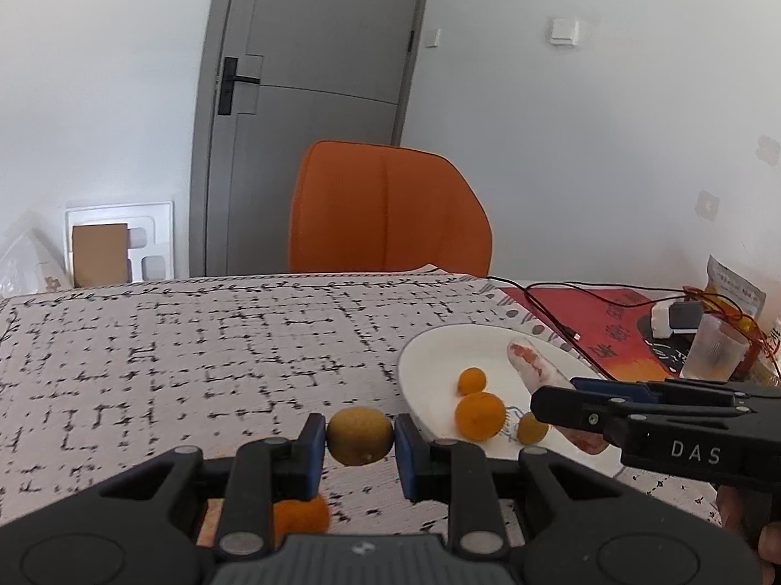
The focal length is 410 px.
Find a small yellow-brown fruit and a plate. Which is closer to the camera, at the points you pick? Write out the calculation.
Small yellow-brown fruit: at (358, 431), depth ≈ 13.9 cm
Plate: at (438, 354), depth ≈ 35.9 cm
Depths: 13.9 < 35.9
Closer to the camera: small yellow-brown fruit
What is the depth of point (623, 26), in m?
0.670
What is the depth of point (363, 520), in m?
0.228
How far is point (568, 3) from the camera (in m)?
0.793
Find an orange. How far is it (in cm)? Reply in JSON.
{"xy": [471, 380], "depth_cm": 34.0}
